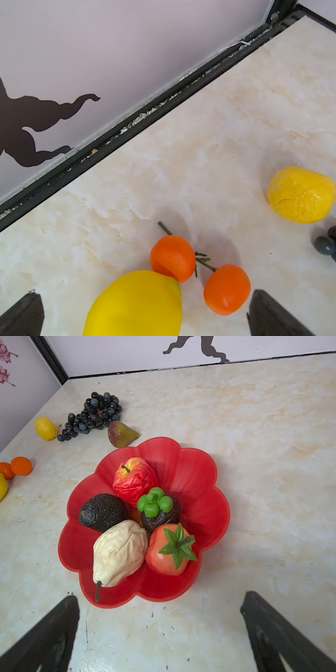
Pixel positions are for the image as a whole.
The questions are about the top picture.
Robot self-check: advance 0.18 metres in gripper direction; still short of the smaller lemon at pixel (301, 195)? -> No.
Right or left: which way to slide the gripper toward the smaller lemon at pixel (301, 195)? -> right
Moving forward 0.1 metres along where it's aimed, does the hand stay short of the big lemon at pixel (131, 324)? -> No.
In the gripper's own frame, what is the left/right and up/down move toward the big lemon at pixel (131, 324)? Give it in m. -> 0.008 left, 0.077 down
